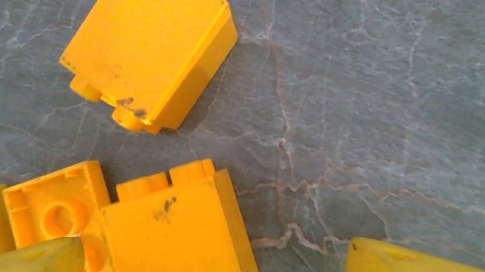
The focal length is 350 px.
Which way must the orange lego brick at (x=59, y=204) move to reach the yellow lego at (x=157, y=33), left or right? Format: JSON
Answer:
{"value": "right"}
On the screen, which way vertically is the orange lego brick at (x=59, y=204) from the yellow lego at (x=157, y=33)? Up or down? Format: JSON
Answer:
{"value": "down"}
